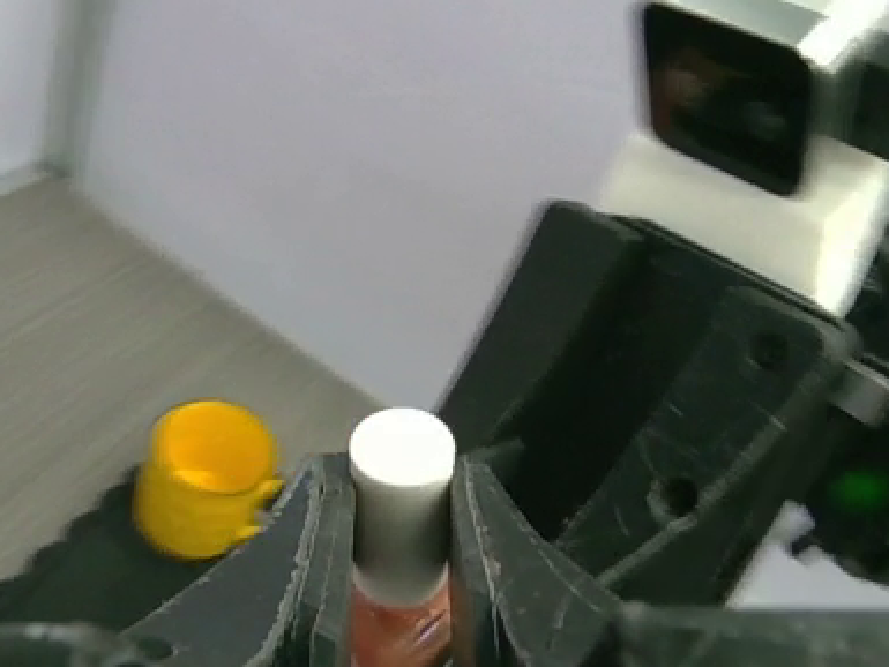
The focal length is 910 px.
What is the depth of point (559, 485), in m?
0.192
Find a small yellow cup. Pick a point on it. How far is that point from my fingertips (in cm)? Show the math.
Where the fingertips would meet: pixel (402, 476), depth ≈ 14.9 cm
Small yellow cup: pixel (206, 476), depth ≈ 65.4 cm
Forward = object depth - fingertip depth = 65.4 - 14.9 = 50.5 cm
Right of the fingertips ≈ -15.2 cm
Down from the fingertips ≈ 6.2 cm
Straight-line distance = sqrt(forward^2 + right^2 + down^2) = sqrt(50.5^2 + (-15.2)^2 + 6.2^2) = 53.1 cm
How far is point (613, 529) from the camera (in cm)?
16.4
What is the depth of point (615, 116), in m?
0.688
